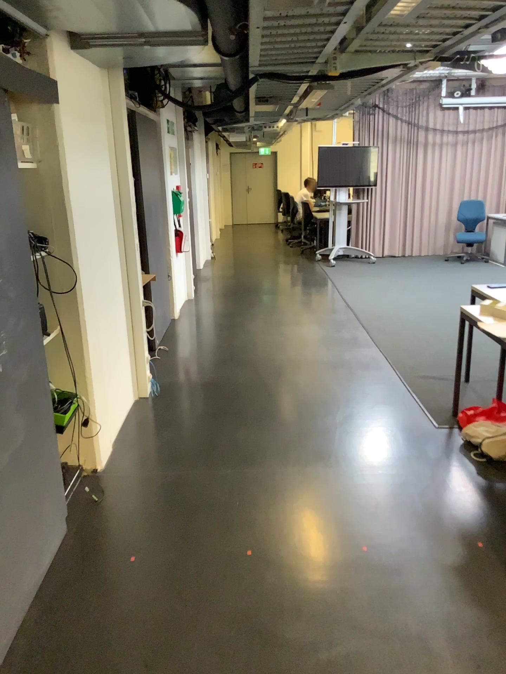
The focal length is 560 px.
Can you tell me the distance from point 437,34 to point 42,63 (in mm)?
1784

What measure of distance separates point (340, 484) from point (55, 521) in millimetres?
1388

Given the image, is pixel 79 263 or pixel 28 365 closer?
pixel 28 365

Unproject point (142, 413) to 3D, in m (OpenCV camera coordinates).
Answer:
(-0.74, 0.57, 3.78)

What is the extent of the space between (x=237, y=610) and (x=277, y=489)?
83cm

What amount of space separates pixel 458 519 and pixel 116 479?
1.72 m

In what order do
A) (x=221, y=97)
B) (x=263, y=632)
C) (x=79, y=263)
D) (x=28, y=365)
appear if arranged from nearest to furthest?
(x=263, y=632)
(x=28, y=365)
(x=79, y=263)
(x=221, y=97)

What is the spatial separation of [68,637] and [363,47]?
2.77 meters

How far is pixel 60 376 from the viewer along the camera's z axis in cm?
284

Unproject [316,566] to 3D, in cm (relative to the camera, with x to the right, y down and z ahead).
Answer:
(27, 98, 231)

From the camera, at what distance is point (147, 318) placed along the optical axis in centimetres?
429

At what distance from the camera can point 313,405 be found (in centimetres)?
388

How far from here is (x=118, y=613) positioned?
208 cm

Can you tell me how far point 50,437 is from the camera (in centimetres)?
244

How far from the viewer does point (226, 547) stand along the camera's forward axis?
7.99 feet

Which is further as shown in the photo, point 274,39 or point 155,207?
point 155,207

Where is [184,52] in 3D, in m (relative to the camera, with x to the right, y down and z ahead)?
(-0.33, -1.35, 2.73)

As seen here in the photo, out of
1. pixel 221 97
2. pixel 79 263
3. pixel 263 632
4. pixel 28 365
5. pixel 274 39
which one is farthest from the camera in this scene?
pixel 221 97

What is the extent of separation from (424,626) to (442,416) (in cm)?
188

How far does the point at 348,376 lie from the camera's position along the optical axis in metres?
4.37

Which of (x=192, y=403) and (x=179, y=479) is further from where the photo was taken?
(x=192, y=403)

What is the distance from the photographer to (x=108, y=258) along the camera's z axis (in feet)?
11.1

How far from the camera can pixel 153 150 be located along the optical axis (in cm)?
482
